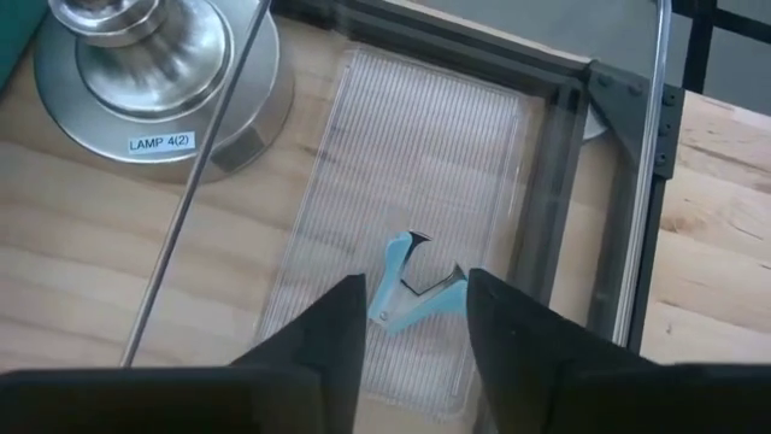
- vertical distance from gripper axis to the light blue staple remover at column 412, row 293 (tool frame)?
a: 2.4 inches down
b: 2.4 inches up
- a
- Report the distance the light blue staple remover at column 412, row 293 lies ahead of the fingertips along the gripper's heading.
a: 6.4 inches
b: 10.7 inches
c: 3.8 inches
- c
